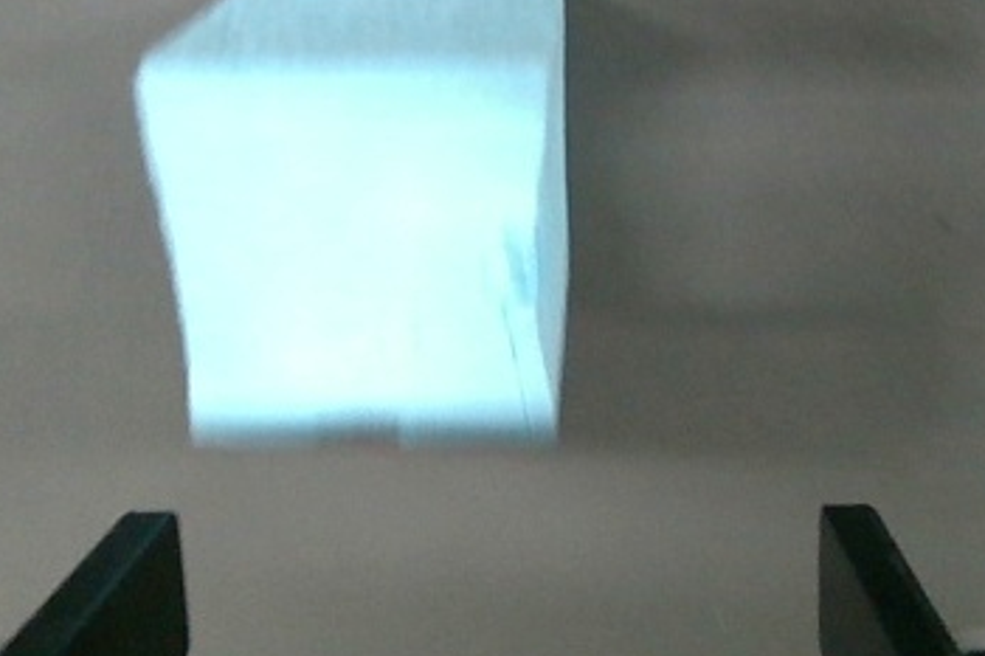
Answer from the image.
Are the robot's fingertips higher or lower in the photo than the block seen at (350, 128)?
Lower.
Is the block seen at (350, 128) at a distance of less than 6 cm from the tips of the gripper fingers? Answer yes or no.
No.
